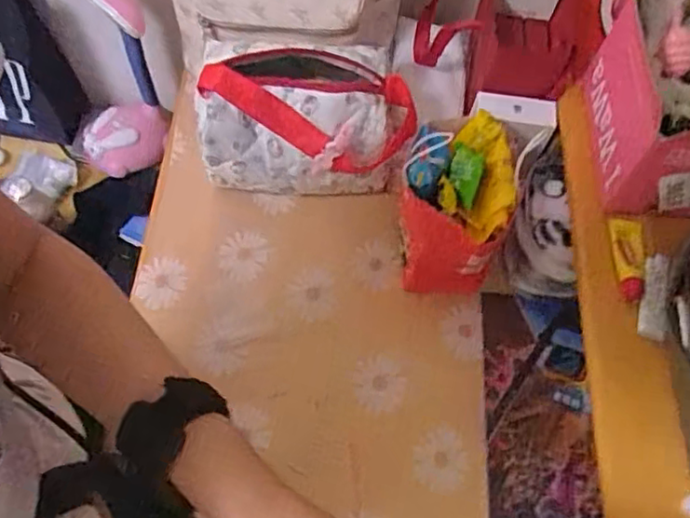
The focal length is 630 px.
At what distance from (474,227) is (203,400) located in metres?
0.323

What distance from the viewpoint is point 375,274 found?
2.255 feet

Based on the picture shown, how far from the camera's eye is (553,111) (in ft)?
2.109

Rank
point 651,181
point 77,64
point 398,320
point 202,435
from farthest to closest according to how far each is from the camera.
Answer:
point 77,64, point 398,320, point 651,181, point 202,435

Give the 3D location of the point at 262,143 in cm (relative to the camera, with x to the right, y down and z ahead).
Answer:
(-8.5, -11.7, 64.4)

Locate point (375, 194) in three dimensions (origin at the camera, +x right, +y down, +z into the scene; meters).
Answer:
(0.035, -0.074, 0.722)

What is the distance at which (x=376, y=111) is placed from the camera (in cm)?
62.7

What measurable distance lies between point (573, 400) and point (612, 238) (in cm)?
18.0

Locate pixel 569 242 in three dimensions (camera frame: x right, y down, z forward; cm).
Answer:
(21.5, -1.6, 61.1)

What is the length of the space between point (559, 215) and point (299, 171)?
0.264m

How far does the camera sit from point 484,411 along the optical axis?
628 millimetres

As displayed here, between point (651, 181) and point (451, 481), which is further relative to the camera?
point (451, 481)

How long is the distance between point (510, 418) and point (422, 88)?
0.370m

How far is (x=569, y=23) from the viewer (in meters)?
0.650

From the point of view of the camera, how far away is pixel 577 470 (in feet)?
2.021

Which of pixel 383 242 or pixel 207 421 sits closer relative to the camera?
pixel 207 421

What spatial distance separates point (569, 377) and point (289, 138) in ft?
1.233

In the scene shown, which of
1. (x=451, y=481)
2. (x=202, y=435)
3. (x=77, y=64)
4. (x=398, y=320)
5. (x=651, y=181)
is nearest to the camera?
(x=202, y=435)

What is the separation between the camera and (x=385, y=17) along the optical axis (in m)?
0.704

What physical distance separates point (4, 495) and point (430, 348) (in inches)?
16.78

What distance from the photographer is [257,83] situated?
2.020ft

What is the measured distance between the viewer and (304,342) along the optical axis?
65.2 cm
